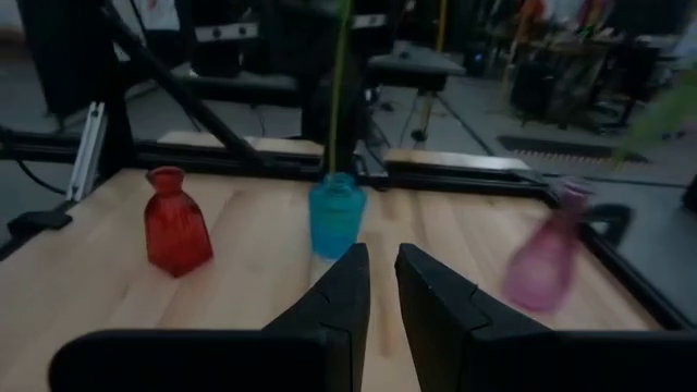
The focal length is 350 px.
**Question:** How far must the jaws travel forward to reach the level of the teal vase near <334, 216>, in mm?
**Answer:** Approx. 269 mm.

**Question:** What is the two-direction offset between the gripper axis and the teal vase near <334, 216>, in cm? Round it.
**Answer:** Left: 3 cm, then down: 10 cm.

